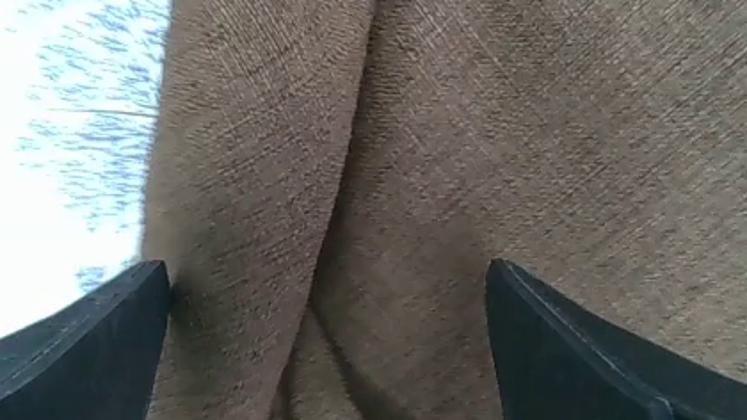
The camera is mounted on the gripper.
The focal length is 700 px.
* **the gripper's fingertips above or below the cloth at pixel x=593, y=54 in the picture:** below
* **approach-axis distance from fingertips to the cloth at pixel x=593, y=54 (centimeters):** 4
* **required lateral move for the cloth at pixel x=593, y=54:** right
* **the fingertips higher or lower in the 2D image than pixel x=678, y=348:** higher
